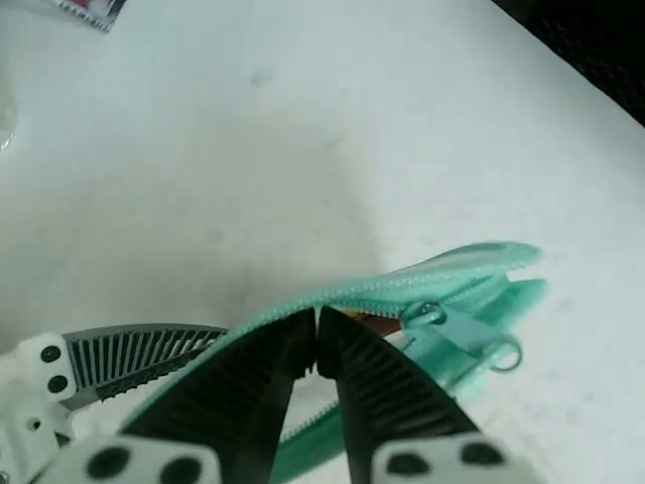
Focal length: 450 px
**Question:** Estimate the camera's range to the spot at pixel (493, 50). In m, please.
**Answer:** 0.388 m

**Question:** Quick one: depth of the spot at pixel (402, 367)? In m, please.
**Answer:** 0.105 m

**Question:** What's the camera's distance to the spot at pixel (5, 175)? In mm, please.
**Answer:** 332 mm

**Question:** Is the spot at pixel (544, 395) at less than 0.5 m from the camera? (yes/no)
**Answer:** yes

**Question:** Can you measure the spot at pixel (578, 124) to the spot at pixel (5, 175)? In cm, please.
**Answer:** 44.7 cm

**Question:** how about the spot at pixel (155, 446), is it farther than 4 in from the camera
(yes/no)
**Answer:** no

